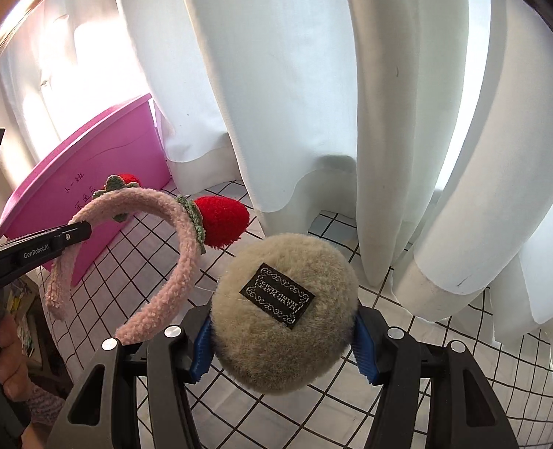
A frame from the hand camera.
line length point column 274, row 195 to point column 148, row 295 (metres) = 0.220
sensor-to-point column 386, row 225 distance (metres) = 0.175
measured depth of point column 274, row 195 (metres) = 0.218
